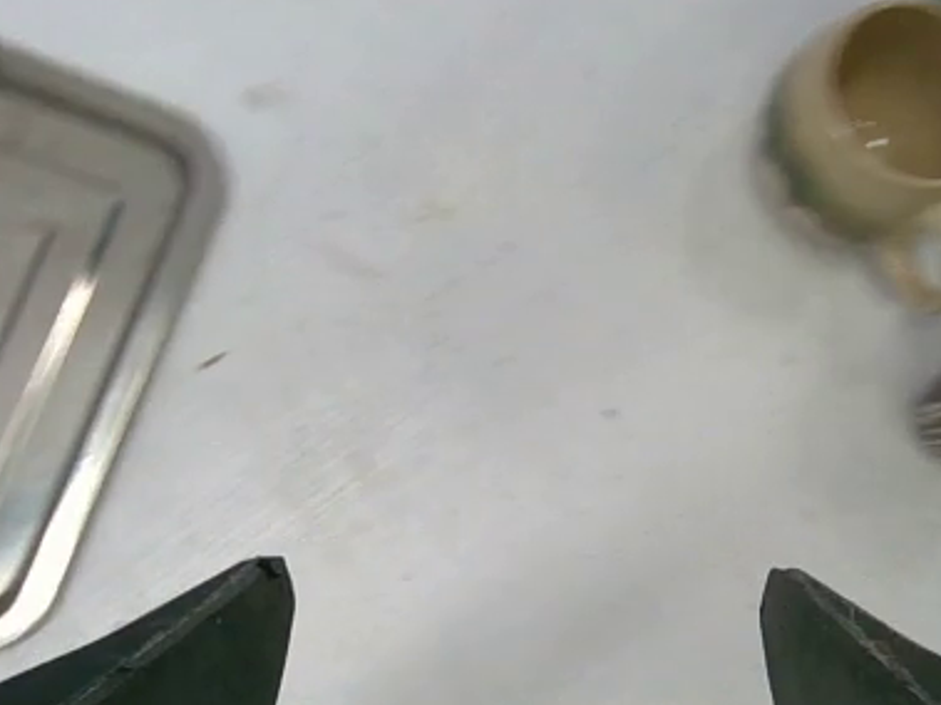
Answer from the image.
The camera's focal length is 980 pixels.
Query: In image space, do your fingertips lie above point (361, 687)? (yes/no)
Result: yes
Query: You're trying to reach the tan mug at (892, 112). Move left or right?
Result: right
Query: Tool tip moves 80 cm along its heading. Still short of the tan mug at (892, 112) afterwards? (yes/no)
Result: no
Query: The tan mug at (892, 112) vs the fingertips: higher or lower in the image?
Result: higher
